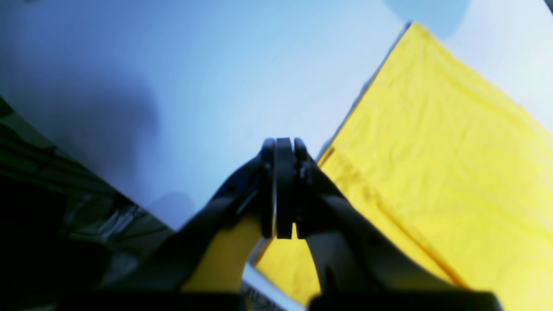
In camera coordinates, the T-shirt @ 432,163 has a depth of 0.290 meters.
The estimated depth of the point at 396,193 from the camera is 0.272 meters.
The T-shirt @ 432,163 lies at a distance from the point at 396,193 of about 0.066 meters.
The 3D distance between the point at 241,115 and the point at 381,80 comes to 0.196 meters.
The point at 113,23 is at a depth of 0.299 meters.
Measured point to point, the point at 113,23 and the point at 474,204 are 0.507 meters apart.
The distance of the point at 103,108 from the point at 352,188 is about 0.298 meters.
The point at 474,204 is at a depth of 0.282 meters.
